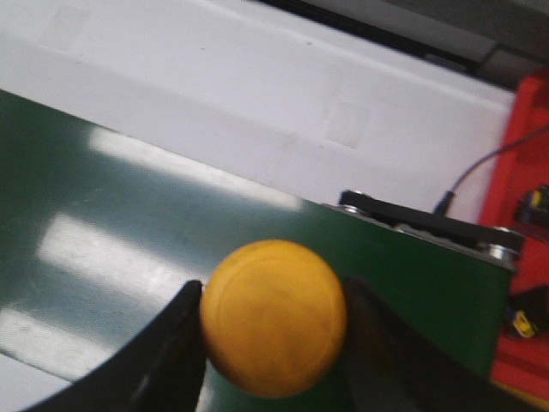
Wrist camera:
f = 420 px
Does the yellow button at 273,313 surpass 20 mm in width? yes
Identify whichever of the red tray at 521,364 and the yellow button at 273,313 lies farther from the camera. red tray
